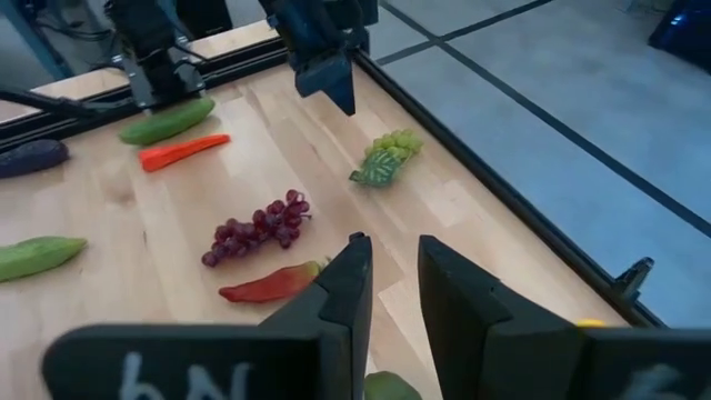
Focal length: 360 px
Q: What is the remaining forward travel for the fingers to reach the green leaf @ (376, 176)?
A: 41.3cm
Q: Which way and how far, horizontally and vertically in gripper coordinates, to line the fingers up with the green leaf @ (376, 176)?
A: right 2.1cm; down 10.1cm
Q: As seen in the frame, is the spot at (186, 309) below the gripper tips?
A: yes
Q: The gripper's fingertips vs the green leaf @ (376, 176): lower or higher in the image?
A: lower
